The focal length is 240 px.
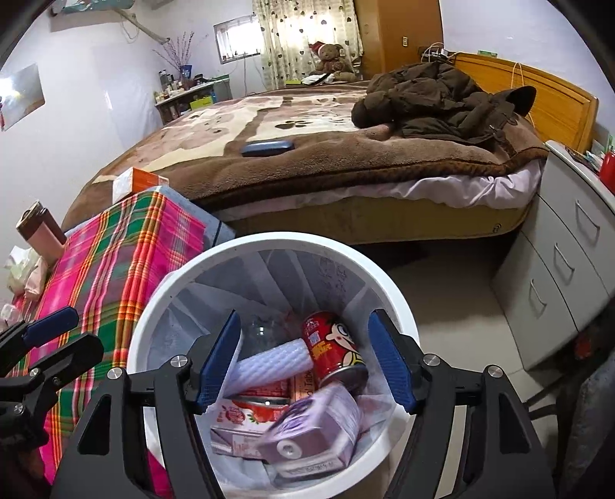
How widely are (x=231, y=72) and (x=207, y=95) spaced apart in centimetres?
40.2

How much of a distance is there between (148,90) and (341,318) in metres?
2.64

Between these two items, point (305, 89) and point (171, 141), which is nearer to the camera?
point (171, 141)

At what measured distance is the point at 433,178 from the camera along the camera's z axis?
0.45m

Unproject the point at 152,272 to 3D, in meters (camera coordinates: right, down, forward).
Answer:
(-0.189, 0.020, 0.259)

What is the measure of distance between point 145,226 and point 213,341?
12.06 inches

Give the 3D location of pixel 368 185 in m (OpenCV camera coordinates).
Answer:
(0.140, -0.149, 0.475)

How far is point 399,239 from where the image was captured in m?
0.56

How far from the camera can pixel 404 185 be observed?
18.34 inches

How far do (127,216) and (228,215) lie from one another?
235 mm

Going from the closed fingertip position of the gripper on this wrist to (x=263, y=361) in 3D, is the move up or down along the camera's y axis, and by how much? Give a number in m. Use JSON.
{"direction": "down", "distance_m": 0.061}

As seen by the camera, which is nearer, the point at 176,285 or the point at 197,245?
the point at 176,285

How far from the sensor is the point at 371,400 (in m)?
0.17

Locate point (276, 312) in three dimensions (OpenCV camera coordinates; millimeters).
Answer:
(-32, 72, 300)

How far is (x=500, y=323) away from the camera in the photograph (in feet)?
1.88

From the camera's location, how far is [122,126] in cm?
133.9

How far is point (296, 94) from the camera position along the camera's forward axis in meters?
1.25

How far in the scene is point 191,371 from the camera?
6.9 cm

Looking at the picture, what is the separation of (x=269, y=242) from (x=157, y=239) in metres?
0.19

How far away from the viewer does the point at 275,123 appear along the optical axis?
784mm

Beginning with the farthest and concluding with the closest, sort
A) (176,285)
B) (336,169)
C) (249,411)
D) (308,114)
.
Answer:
1. (308,114)
2. (336,169)
3. (176,285)
4. (249,411)

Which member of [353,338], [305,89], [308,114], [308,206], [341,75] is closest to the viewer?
[353,338]

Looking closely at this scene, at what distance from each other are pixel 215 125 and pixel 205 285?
96.7 centimetres

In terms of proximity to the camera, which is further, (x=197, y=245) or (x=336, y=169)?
(x=336, y=169)

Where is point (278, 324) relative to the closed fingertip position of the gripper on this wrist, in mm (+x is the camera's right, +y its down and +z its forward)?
(-29, 45, 147)

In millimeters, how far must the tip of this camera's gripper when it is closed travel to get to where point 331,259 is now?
99

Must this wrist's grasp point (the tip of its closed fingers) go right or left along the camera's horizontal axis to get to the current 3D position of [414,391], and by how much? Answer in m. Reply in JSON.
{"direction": "right", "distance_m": 0.035}
